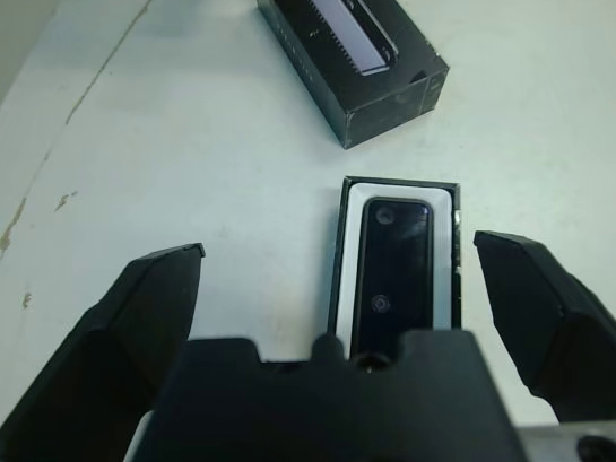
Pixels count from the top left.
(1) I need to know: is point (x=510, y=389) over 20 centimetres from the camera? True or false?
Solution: false
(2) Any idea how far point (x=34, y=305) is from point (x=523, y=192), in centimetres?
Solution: 23.2 centimetres
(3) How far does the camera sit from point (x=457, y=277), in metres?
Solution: 0.122 metres
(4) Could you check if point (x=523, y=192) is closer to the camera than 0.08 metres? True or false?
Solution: false
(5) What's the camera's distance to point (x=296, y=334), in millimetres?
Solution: 141 millimetres
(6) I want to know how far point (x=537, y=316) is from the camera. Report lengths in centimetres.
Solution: 7.7 centimetres
